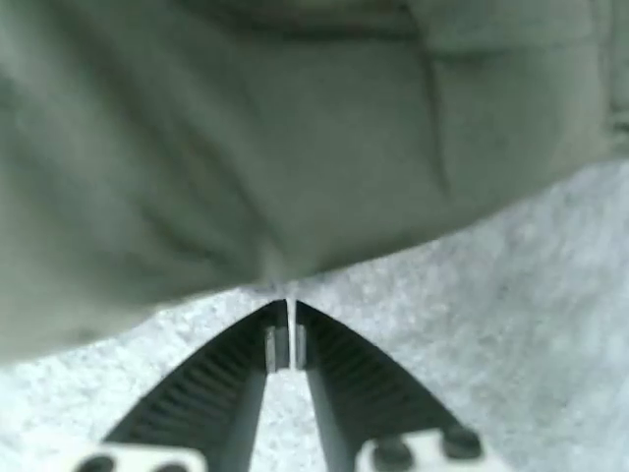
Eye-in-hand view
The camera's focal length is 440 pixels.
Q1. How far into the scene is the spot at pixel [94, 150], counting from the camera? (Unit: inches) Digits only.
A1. 4.0

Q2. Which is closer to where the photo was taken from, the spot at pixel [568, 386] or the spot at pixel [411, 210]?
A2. spot at pixel [411, 210]

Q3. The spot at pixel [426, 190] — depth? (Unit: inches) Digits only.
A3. 4.3

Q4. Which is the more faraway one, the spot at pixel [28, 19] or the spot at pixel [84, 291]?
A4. spot at pixel [84, 291]

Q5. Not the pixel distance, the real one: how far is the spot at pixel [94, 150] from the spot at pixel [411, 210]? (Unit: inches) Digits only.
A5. 3.0

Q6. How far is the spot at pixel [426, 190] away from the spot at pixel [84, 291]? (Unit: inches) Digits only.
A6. 3.5

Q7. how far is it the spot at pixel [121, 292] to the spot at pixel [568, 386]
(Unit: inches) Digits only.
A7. 6.0

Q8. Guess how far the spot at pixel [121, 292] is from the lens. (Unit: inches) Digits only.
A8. 4.5

